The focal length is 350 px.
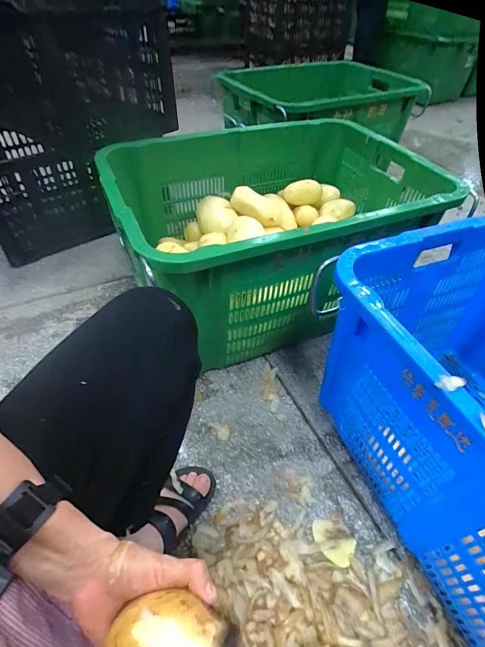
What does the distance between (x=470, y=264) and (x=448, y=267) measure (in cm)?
5.6

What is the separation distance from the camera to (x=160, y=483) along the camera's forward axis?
44.1 centimetres

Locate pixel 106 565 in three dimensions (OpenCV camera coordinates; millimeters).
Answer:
(-112, 200, 287)

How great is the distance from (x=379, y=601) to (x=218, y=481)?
30.1cm

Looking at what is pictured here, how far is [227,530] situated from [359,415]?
11.41 inches

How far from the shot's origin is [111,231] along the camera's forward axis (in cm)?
113.0

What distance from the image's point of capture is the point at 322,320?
768 mm

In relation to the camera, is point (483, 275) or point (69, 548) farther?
point (483, 275)

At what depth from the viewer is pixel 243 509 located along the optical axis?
600mm

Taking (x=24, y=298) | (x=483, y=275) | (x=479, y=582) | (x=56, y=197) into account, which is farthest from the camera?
(x=56, y=197)

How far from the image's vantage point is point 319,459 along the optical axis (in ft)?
2.18

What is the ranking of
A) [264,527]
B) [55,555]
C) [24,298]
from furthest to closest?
[24,298]
[264,527]
[55,555]

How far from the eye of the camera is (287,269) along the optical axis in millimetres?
598

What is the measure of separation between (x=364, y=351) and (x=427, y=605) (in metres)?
0.40

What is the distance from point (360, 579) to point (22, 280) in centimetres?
103.6

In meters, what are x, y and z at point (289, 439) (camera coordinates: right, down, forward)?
(0.093, 0.232, 0.691)

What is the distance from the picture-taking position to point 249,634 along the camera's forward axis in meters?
0.48

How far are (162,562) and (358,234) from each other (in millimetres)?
539

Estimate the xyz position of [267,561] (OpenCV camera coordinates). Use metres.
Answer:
(0.039, 0.370, 0.540)

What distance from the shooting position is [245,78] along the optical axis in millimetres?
1231

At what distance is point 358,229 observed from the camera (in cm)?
58.7

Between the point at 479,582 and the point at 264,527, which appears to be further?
the point at 264,527

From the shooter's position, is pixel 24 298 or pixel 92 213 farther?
pixel 92 213
